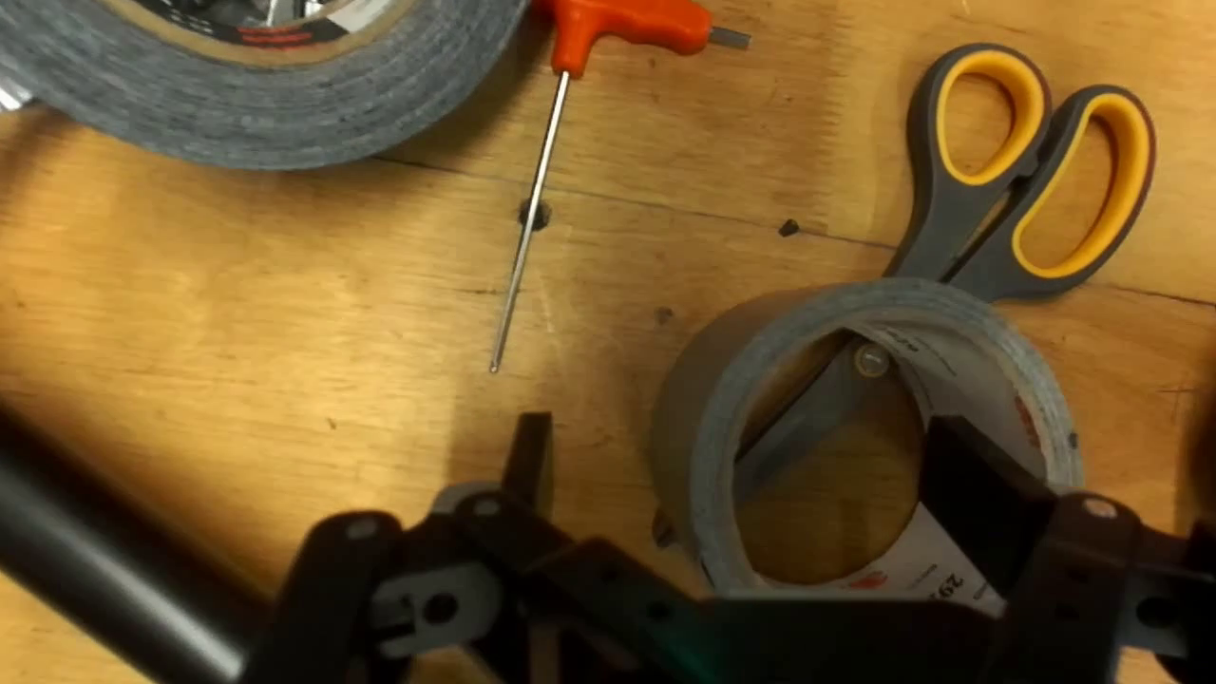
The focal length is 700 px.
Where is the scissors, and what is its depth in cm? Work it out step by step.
Location: (981, 264)
Edges: (910, 151), (1138, 211)
Span in pixels = sqrt((1138 - 910)^2 + (211 - 151)^2) = 236 px
Physical span: about 7.0 cm
Depth = focal length * physical span / span in pixels = 700 * 7.0 / 236 = 20.8 cm
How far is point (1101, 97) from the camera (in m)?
0.214
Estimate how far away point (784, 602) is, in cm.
9.6
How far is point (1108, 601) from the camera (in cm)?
8.6
